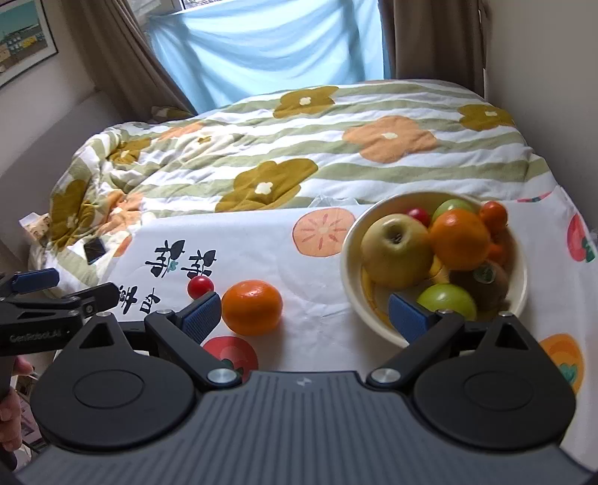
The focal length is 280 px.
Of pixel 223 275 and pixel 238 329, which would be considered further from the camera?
pixel 223 275

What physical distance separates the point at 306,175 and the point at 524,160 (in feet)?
2.038

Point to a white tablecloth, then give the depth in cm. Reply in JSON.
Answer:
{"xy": [299, 283], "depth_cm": 30.2}

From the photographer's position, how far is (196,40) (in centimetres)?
123.3

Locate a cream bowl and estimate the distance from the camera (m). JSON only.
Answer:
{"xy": [351, 276], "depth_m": 0.261}

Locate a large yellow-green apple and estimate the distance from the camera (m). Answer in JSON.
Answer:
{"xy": [395, 250], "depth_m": 0.232}

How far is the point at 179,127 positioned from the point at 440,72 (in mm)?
1330

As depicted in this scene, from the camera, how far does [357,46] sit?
48.98 inches

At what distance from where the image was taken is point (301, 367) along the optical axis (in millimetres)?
237

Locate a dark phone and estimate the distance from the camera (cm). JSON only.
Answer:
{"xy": [94, 250], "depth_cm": 74.9}

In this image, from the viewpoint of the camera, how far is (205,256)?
0.361 m

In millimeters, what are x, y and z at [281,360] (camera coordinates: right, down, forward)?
(-20, 126, 245)

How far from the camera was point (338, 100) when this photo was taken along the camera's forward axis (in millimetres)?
1016

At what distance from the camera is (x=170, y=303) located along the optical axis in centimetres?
31.8

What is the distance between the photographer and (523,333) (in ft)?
0.210

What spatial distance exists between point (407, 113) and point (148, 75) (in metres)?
1.446

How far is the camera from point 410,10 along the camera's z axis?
907 millimetres

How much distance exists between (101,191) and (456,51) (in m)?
1.714

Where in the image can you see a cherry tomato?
[200,286]

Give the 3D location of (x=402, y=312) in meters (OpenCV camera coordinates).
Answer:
(0.044, 0.037, 0.113)

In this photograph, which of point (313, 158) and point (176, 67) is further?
point (176, 67)

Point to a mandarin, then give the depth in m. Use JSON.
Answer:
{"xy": [252, 305], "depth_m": 0.246}

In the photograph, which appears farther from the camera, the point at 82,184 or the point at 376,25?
the point at 376,25
